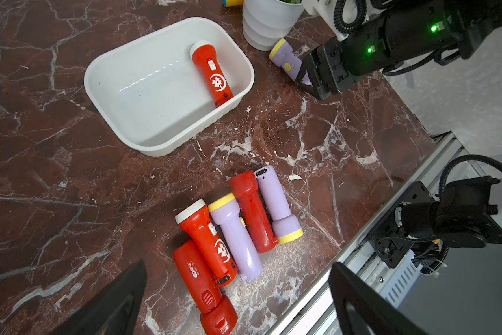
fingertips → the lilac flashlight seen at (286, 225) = 8.8 inches
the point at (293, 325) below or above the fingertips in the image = below
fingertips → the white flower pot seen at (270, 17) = 16.1 inches
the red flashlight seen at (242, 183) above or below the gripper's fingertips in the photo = above
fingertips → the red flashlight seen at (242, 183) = 8.3 inches
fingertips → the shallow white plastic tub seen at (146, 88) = 13.8 inches
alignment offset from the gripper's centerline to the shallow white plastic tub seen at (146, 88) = 6.5 inches left / 1.9 inches up
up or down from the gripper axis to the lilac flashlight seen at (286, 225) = down
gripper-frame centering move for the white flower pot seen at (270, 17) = 2.6 inches right / 6.2 inches up
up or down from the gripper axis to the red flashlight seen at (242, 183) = down
